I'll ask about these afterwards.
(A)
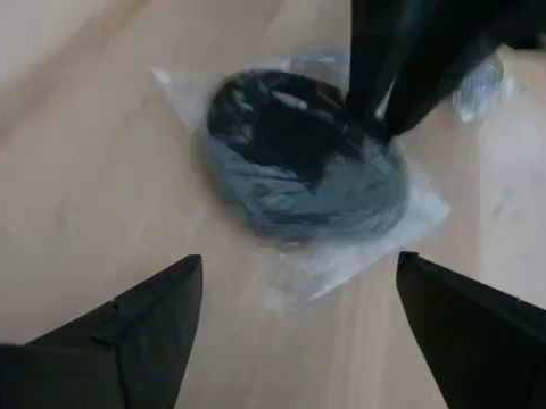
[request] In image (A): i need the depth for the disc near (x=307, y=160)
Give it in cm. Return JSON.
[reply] {"answer_cm": 13.3}
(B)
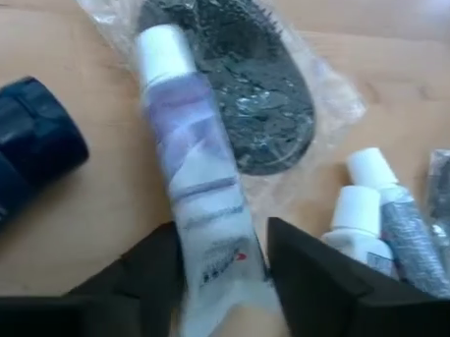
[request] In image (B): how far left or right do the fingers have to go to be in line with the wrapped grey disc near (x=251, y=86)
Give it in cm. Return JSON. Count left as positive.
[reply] {"left_cm": -1.1}
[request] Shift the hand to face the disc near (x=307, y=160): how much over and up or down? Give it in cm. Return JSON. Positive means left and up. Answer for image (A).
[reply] {"left_cm": -0.5, "up_cm": 2.5}
